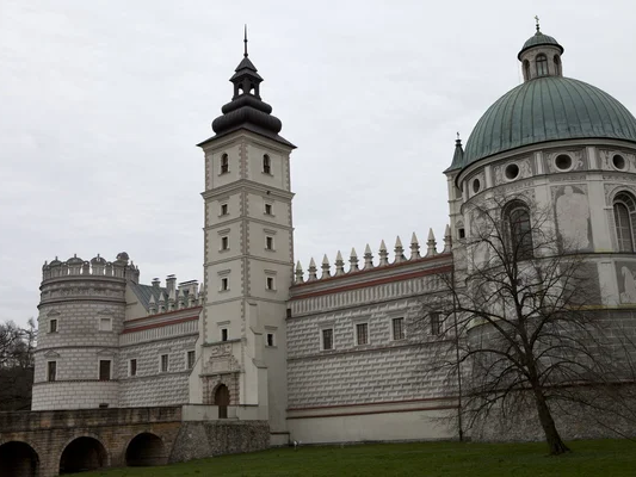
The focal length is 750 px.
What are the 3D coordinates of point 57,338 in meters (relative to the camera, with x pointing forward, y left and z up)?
(53.85, 18.56, -7.11)

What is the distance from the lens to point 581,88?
31751mm

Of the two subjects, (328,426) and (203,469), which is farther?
(328,426)

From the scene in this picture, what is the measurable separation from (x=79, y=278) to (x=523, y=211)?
3525cm

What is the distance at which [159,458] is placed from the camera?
36199 mm

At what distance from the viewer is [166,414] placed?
120 ft

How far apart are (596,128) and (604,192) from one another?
268 centimetres

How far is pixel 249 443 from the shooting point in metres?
38.9

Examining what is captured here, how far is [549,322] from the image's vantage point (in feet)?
77.4

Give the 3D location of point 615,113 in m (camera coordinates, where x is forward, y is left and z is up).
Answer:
(30.93, -12.23, 5.13)

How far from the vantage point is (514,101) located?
32.3 meters

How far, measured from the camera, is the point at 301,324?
43.2 metres

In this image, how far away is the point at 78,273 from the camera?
54691mm

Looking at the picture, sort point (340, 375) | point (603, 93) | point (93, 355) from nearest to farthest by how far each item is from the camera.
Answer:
point (603, 93) < point (340, 375) < point (93, 355)

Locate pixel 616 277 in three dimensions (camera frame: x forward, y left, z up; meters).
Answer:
(28.69, -11.38, -1.48)

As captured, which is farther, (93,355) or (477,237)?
(93,355)

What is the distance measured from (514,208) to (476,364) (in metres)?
8.38

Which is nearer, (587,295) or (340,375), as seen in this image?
(587,295)

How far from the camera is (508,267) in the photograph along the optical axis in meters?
22.9

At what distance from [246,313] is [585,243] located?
1981cm

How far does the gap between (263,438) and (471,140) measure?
747 inches

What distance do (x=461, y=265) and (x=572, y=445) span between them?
1179 centimetres

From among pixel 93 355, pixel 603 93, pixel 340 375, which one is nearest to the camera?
pixel 603 93
